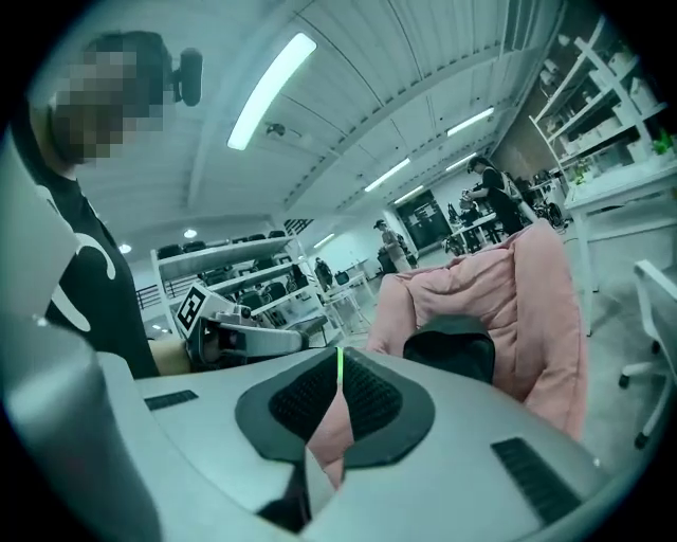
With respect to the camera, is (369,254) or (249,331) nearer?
(249,331)

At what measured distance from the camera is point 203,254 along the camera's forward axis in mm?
1573

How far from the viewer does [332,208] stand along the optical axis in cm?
462.8

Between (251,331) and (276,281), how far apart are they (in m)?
2.588

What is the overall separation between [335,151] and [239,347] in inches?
121.34

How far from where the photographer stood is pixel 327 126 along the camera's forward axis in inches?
74.66

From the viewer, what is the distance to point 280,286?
228.5cm

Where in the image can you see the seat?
[540, 297]

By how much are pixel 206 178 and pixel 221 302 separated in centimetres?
263.8

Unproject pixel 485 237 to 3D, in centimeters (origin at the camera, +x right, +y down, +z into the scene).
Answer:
(358.1, -80.9, 310.4)

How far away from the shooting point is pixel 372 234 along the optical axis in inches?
196.66

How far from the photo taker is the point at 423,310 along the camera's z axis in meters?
0.535

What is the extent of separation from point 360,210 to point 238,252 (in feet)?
13.338

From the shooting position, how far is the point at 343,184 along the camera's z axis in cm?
369.7

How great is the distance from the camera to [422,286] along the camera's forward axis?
0.545 m

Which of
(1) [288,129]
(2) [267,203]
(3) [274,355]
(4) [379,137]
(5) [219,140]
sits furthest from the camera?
(2) [267,203]

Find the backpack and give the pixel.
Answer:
(455, 355)

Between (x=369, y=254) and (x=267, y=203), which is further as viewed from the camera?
(x=369, y=254)

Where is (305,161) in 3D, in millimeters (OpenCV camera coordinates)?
(-607, -1905, 2446)
